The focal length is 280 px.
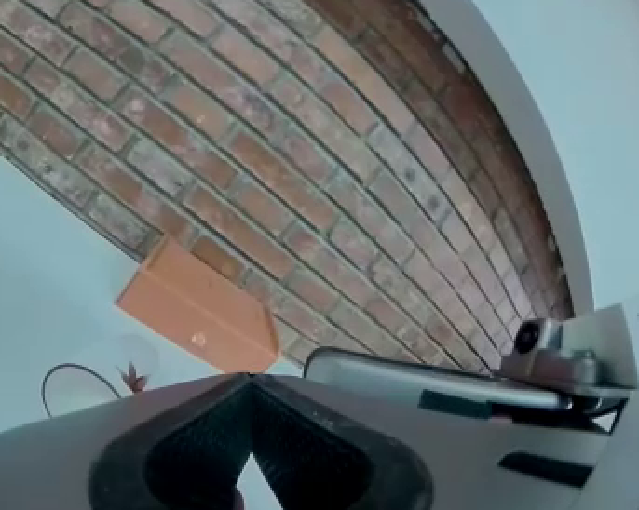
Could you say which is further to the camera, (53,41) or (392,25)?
(392,25)

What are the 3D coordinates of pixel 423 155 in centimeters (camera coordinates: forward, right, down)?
(52.1, 20.2, -18.3)

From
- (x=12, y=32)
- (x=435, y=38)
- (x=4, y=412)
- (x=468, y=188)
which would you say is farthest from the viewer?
(x=468, y=188)

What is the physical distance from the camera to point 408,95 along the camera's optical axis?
0.47 m

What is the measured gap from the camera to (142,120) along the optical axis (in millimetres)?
341

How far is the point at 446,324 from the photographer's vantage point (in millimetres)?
691

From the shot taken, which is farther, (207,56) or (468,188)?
(468,188)

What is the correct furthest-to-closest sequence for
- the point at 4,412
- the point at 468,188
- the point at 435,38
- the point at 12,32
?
the point at 468,188
the point at 435,38
the point at 12,32
the point at 4,412

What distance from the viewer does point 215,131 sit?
386 mm

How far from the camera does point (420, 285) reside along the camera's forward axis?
24.35 inches

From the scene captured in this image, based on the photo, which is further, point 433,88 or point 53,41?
point 433,88

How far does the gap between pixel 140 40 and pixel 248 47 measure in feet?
0.56

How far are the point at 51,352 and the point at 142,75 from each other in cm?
39.9

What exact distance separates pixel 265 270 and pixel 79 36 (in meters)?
0.51

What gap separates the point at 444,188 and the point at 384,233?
0.16 metres

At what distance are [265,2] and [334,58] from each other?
0.471 feet

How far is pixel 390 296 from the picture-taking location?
601 mm

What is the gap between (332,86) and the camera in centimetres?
42.5

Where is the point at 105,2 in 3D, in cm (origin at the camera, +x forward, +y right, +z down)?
(25.2, -30.2, -39.8)

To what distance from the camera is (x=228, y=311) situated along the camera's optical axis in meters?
0.39

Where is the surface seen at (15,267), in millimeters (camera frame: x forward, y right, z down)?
(190, -319, 19)

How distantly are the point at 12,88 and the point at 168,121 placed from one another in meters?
0.29

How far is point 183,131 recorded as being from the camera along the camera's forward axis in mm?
369
